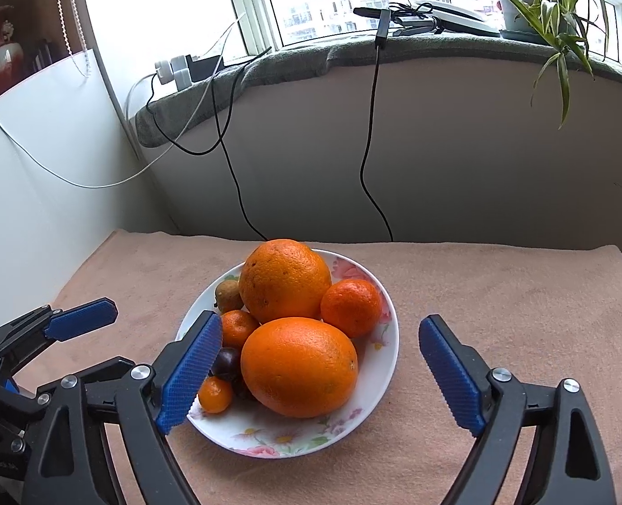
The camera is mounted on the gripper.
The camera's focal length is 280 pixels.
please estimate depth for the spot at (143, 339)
25.7 centimeters

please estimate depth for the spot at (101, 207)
44.3 centimeters

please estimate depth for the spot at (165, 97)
39.3 centimeters

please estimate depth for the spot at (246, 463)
15.1 centimeters

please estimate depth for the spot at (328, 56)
27.4 centimeters

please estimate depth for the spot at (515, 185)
30.2 centimeters

